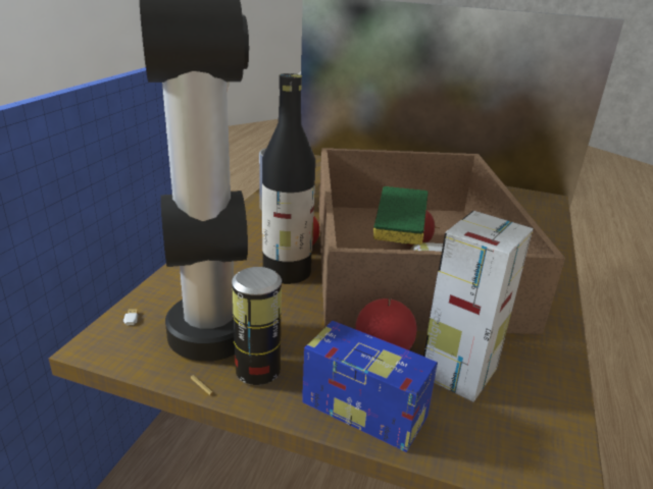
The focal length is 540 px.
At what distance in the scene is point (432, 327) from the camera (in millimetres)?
622

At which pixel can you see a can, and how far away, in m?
(257,325), 0.586 m

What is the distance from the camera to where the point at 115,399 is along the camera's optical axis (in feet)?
4.273

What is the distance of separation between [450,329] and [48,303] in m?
0.787

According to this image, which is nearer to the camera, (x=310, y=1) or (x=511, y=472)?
(x=511, y=472)

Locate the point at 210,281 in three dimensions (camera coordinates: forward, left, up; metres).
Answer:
(0.634, 0.135, -0.043)

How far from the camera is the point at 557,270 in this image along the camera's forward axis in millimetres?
699

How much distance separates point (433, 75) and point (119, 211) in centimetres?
73.8

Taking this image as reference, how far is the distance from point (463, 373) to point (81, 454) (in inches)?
38.56

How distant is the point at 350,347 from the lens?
1.893ft

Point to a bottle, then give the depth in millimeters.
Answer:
[288, 189], 753 millimeters

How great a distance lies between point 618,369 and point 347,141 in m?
1.212

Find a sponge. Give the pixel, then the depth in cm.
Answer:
[401,215], 80.5 cm

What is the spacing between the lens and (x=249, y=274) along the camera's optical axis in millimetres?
592

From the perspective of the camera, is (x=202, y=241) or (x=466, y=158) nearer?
(x=202, y=241)

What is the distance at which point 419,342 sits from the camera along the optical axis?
0.717 meters

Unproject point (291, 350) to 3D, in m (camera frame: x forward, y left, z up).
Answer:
(0.690, 0.045, -0.135)

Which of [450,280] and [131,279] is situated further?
[131,279]

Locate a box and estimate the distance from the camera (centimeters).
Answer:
[368,383], 54.6 centimeters

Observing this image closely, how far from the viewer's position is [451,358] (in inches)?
24.45

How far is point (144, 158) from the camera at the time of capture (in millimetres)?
1221
